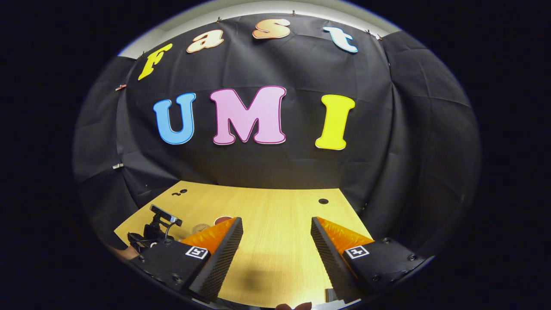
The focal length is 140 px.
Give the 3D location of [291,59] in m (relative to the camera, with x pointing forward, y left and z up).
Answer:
(0.468, -0.077, 0.510)

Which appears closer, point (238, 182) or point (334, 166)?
point (334, 166)

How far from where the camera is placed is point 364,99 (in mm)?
506

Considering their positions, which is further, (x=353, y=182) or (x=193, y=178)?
(x=193, y=178)

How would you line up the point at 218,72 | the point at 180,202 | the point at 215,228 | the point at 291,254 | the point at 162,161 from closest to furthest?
the point at 215,228 < the point at 291,254 < the point at 218,72 < the point at 180,202 < the point at 162,161

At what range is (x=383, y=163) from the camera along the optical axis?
23.30 inches

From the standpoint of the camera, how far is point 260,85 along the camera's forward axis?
52.7 centimetres

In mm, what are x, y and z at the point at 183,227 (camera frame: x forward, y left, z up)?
(424, 382, -324)

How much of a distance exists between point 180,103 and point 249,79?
1.298ft

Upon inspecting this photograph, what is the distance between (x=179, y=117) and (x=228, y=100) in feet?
1.007

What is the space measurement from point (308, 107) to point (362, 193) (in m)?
0.617

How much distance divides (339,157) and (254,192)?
493mm

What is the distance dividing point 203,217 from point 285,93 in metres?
0.716

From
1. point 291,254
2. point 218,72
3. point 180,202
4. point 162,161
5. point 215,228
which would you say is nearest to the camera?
point 215,228

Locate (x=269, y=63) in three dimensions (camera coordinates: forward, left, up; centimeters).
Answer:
(48.2, 2.3, 49.1)

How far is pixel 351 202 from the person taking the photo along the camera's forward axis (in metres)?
0.715

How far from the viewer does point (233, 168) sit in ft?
2.338

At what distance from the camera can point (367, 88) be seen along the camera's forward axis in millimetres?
481

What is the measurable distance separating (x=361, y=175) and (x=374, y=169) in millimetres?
86

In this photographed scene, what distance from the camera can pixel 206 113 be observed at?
583 millimetres

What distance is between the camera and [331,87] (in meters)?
0.507

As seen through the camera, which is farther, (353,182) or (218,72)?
(353,182)

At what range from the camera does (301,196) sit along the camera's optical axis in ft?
2.252
